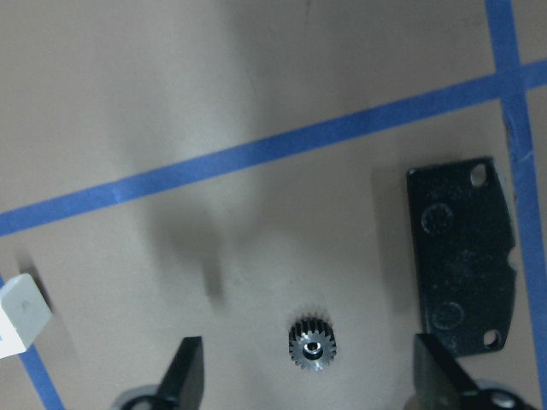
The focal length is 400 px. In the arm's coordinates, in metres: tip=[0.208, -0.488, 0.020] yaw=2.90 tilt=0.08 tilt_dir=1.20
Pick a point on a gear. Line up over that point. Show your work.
Gear: pixel (312, 343)
Where the gripper would land: (303, 322)
Gap right in the picture ≈ 0.003 m
Gap up in the picture ≈ -0.009 m
Picture right, in the arm's axes = (cos(yaw), sin(yaw)) = (cos(2.90), sin(2.90)) = (-0.971, 0.239)
Picture up, in the arm's axes = (-sin(yaw), cos(yaw)) = (-0.239, -0.971)
Move = gap right × picture right + gap up × picture up = 0.003 × (-0.971, 0.239) + (-0.009) × (-0.239, -0.971) = (-0.001, 0.009) m
New position = tip + move = (0.208, -0.488) + (-0.001, 0.009) = (0.207, -0.479) m
Length of the move = √((-0.001)² + 0.009²) = 0.009 m
Lined up before moving (within 0.02 m)? 0.009 < 0.02, so yes
